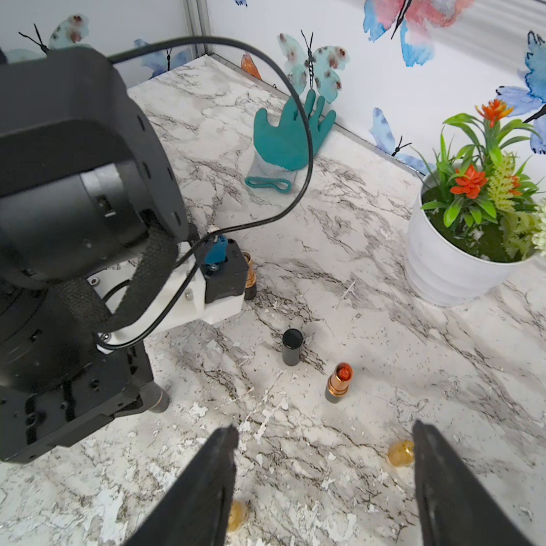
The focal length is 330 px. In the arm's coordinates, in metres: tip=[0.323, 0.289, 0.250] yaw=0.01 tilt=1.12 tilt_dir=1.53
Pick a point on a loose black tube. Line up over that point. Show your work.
Loose black tube: pixel (291, 345)
Where the gripper would land: (288, 502)
Error right in the image ≈ -0.005 m
Error up in the image ≈ 0.110 m
Image right, in the arm's axes = (cos(yaw), sin(yaw)) = (cos(0.01), sin(0.01)) = (1.000, 0.010)
Image up, in the arm's axes = (-sin(yaw), cos(yaw)) = (-0.010, 1.000)
Move = error right * image right + error up * image up = -0.005 * (1.000, 0.010) + 0.110 * (-0.010, 1.000) = (-0.006, 0.110) m
Goal = tip + move = (0.323, 0.289) + (-0.006, 0.110) = (0.317, 0.399) m
Distance to move = sqrt((-0.006)^2 + 0.110^2) = 0.110 m
Already lined up (within 0.02 m)? 0.110 >= 0.02, so no
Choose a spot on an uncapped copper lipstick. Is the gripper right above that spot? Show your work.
Uncapped copper lipstick: pixel (339, 381)
Where the gripper would land: (288, 502)
Error right in the image ≈ 0.037 m
Error up in the image ≈ 0.077 m
Image right, in the arm's axes = (cos(yaw), sin(yaw)) = (cos(0.01), sin(0.01)) = (1.000, 0.010)
Image up, in the arm's axes = (-sin(yaw), cos(yaw)) = (-0.010, 1.000)
Move = error right * image right + error up * image up = 0.037 * (1.000, 0.010) + 0.077 * (-0.010, 1.000) = (0.036, 0.077) m
Goal = tip + move = (0.323, 0.289) + (0.036, 0.077) = (0.359, 0.366) m
Distance to move = sqrt(0.036^2 + 0.077^2) = 0.085 m
Lined up (within 0.02 m)? 0.085 >= 0.02, so no
